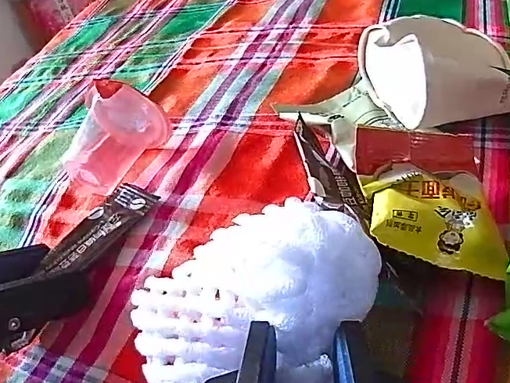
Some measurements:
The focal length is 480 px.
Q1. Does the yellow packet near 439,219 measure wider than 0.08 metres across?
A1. No.

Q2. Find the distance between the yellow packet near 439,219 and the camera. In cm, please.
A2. 14.2

